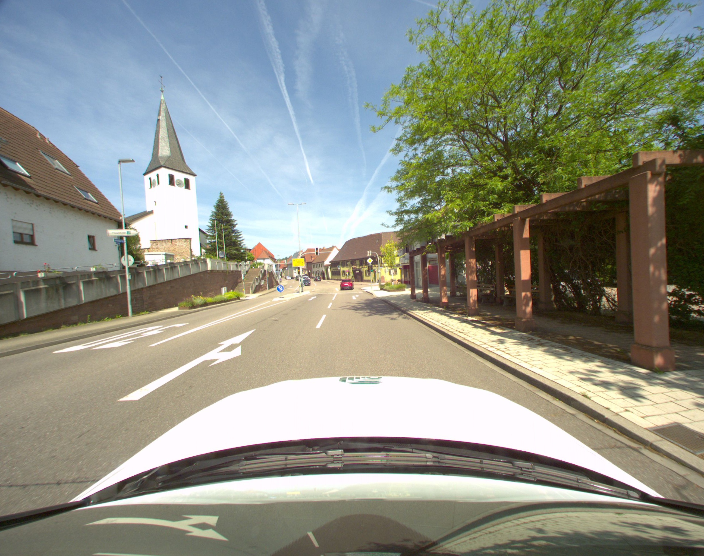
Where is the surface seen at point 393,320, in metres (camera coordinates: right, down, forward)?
(1.33, 1.58, 9.51)

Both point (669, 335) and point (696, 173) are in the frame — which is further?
point (669, 335)

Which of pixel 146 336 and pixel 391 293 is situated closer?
pixel 146 336

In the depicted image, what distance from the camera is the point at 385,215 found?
34.9 ft

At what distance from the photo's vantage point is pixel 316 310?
1346 cm

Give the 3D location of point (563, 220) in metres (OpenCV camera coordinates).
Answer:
(5.57, -1.49, 7.11)

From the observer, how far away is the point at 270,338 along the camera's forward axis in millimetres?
6860

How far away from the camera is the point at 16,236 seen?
1325 cm

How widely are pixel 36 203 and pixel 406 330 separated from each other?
20.9 m

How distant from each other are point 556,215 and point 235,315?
12.6 meters

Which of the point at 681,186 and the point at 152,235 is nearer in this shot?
the point at 681,186

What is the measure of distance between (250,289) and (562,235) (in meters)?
38.8

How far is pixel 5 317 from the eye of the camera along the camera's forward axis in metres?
8.30

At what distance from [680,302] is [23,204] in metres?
25.6

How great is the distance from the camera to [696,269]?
507 centimetres

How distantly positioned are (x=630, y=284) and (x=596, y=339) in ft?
13.0

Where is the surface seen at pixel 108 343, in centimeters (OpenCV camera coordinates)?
(-693, 183, 735)

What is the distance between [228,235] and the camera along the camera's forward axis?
5328 cm

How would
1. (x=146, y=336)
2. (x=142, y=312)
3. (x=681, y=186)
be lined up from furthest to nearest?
(x=142, y=312)
(x=146, y=336)
(x=681, y=186)

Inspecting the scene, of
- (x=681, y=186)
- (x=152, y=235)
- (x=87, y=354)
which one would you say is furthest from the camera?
(x=152, y=235)

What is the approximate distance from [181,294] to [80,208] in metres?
8.21

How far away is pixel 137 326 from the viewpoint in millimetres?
11108

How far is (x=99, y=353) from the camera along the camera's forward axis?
19.7 feet
